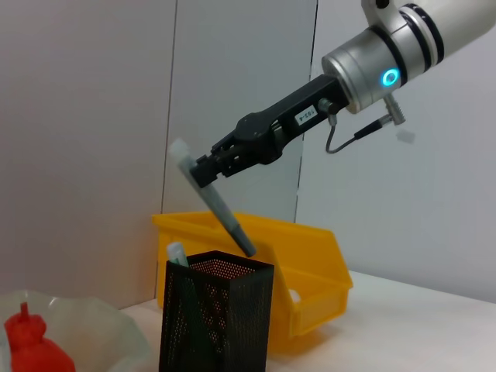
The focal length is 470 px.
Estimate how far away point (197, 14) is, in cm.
63.6
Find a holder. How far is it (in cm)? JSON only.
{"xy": [216, 322], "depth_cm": 38.9}
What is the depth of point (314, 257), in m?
0.599
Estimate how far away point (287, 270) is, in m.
0.618
